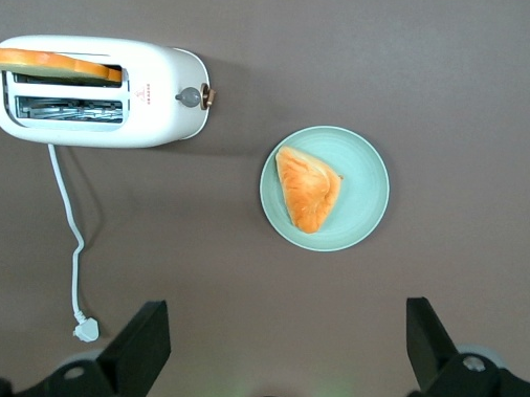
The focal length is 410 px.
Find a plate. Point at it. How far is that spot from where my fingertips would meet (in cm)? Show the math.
Where the fingertips would meet: at (291, 295), depth ≈ 15.5 cm
Plate: at (367, 202), depth ≈ 64.0 cm
Forward = object depth - fingertip depth = 64.0 - 15.5 = 48.5 cm
Right of the fingertips ≈ 8.9 cm
Down from the fingertips ≈ 1.9 cm
Distance = √(forward² + right² + down²) = √(48.5² + 8.9² + 1.9²) = 49.3 cm
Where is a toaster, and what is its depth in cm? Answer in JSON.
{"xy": [155, 98], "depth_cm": 46.9}
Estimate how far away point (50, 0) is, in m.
0.606
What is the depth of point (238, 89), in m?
0.624
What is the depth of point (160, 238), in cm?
66.2
